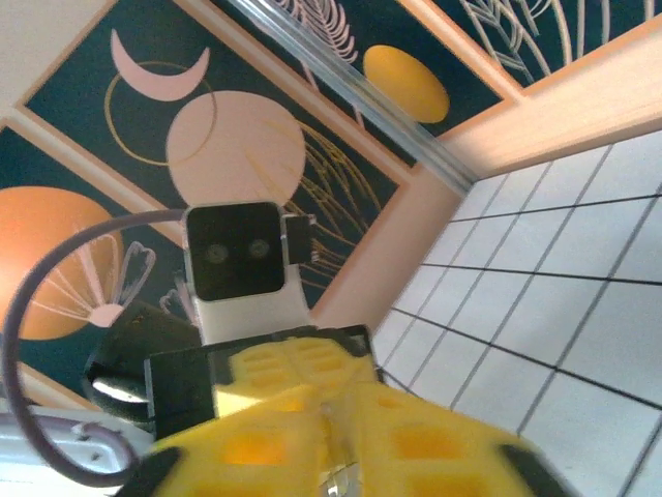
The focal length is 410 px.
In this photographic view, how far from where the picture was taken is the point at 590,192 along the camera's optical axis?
0.488 meters

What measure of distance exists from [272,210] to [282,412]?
0.117 meters

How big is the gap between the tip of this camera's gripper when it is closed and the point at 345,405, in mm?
14

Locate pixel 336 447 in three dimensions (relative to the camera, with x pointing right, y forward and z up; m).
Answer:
(0.001, 0.097, -0.046)

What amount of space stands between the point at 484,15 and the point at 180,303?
25.44 inches

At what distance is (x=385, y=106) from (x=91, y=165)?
1.792 ft

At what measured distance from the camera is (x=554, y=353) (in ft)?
1.266

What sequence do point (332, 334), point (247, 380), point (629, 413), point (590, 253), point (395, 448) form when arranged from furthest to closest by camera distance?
point (590, 253), point (629, 413), point (332, 334), point (247, 380), point (395, 448)

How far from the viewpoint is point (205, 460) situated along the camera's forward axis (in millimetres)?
61

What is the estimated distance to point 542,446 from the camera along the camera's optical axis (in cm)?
33.7

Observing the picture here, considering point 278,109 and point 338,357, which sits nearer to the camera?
point 338,357

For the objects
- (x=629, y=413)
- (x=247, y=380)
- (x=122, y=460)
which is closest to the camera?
(x=247, y=380)

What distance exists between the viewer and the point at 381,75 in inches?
28.98

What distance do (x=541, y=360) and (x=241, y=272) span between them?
1.112 ft

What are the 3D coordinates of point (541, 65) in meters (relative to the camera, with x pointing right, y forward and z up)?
(0.266, 0.510, 0.235)

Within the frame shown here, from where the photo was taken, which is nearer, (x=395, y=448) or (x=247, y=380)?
(x=395, y=448)

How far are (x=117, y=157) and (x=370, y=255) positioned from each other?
1.630ft

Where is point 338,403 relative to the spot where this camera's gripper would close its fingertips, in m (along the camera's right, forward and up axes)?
(0.000, 0.012, -0.004)

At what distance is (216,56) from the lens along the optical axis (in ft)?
2.453

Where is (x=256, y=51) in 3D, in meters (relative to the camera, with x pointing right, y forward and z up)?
(-0.140, 0.764, 0.379)

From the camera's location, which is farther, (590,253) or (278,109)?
(278,109)

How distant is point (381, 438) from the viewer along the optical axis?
0.066 metres

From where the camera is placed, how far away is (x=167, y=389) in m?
0.161

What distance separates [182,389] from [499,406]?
13.57 inches

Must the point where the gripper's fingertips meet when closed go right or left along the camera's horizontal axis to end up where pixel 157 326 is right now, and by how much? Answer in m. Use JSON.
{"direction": "left", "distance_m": 0.104}

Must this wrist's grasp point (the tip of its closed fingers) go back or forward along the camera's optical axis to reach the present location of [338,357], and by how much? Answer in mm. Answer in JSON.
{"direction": "forward", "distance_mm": 43}

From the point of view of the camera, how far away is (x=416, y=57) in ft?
2.095
